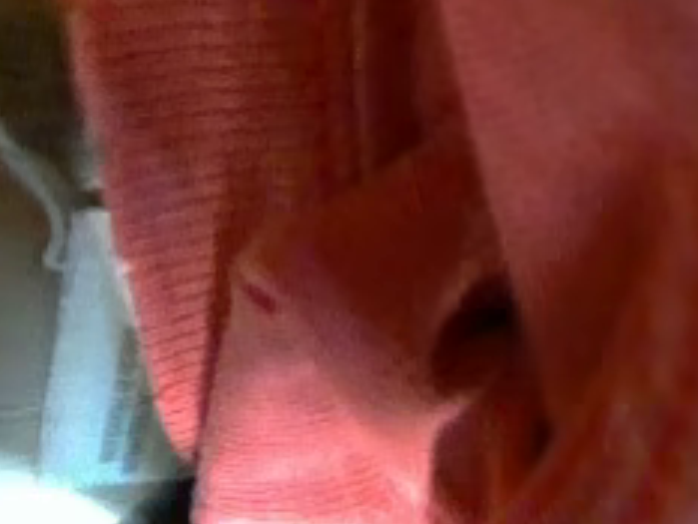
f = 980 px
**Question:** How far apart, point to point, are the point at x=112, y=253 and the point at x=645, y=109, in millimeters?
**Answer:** 39 millimetres.

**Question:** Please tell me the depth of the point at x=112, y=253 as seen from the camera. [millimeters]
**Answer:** 73 millimetres.

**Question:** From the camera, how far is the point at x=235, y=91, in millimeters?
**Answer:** 63 millimetres.

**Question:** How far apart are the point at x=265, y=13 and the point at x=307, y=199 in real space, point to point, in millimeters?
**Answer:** 14 millimetres.

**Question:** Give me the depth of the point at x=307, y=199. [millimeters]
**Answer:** 68 millimetres.

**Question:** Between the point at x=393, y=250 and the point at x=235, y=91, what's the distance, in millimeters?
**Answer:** 15 millimetres.

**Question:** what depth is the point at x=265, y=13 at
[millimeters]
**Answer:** 60 millimetres.

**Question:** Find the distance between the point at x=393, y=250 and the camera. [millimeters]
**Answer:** 67 millimetres.

